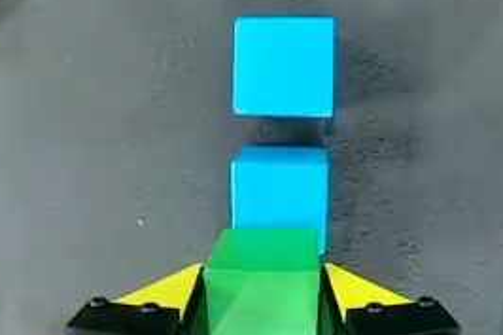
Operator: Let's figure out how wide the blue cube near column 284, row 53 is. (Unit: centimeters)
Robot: 2.9 cm
